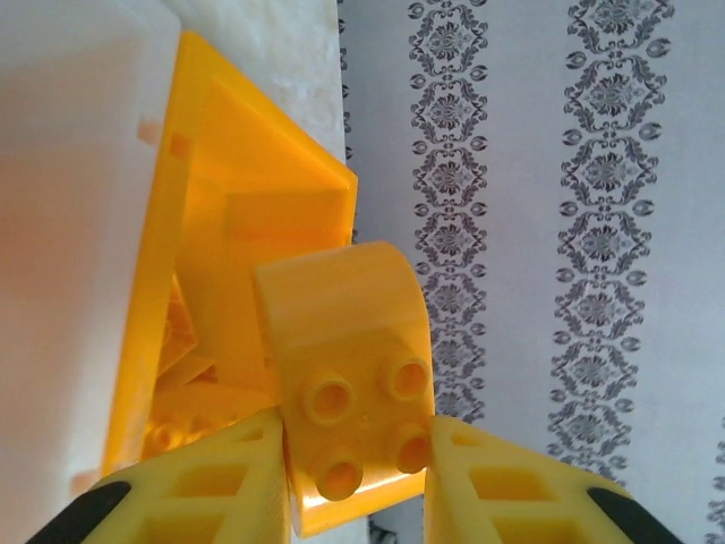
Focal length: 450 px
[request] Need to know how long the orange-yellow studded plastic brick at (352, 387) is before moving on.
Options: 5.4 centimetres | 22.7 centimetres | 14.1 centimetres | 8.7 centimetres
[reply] 5.4 centimetres
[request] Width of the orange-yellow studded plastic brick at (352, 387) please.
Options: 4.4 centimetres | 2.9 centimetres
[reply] 2.9 centimetres
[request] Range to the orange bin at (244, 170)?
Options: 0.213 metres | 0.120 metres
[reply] 0.213 metres
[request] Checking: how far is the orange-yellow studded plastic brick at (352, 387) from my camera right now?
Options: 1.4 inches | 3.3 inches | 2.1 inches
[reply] 3.3 inches
